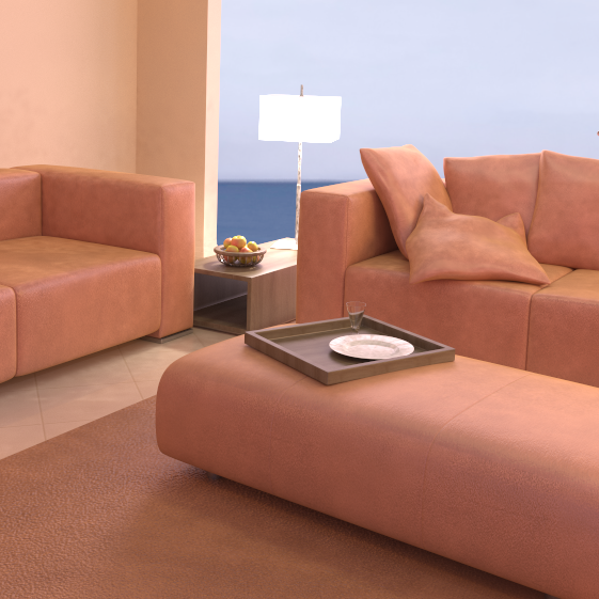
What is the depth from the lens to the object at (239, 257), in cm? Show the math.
Edge pixels: (213, 250), (265, 254)
True size across the view ≈ 23.4 cm
Size in pixels = sqrt((265 - 213)^2 + (254 - 250)^2) = 52 px
Focal length ≈ 950 px
Depth = focal length * true size / size in pixels = 950 * 23.4 / 52 = 427.5 cm
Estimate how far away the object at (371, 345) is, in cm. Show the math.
Edge pixels: (329, 346), (413, 346)
True size across the view ≈ 23.8 cm
Size in pixels = 413 - 329 = 84 px
Depth = focal length * true size / size in pixels = 950 * 23.8 / 84 = 269.2 cm
